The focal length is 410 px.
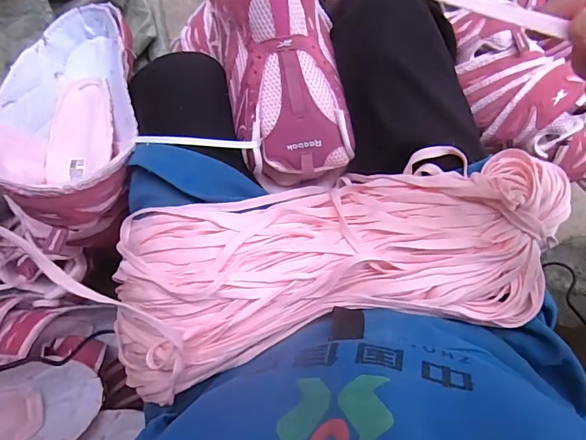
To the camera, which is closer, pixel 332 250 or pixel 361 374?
pixel 361 374

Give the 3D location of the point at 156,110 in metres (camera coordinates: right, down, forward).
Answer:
(-0.132, -0.106, 0.393)

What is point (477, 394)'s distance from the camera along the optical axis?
0.763 ft

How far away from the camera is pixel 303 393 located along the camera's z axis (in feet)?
0.802

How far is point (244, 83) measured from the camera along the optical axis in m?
0.362

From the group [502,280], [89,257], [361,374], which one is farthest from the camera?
[89,257]

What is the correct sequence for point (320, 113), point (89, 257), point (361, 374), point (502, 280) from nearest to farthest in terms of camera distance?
point (361, 374) < point (502, 280) < point (320, 113) < point (89, 257)

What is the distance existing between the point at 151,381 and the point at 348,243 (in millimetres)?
204

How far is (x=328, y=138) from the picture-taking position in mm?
354

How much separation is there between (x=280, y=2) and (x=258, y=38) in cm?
3.6

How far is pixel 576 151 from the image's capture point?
610 mm

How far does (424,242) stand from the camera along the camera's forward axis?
311 mm

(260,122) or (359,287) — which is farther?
(260,122)

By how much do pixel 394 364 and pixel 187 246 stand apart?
0.188 metres

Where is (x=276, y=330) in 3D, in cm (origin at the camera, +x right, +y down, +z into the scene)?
(-1.4, 9.1, 33.7)

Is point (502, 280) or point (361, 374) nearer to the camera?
point (361, 374)

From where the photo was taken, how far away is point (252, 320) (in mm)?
328

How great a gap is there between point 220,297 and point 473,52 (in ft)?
1.634

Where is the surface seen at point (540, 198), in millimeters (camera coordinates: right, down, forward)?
(188, -16, 304)

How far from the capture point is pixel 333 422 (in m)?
0.217

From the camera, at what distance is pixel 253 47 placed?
1.169 feet

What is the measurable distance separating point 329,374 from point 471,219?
0.532ft

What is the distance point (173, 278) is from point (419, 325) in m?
0.199
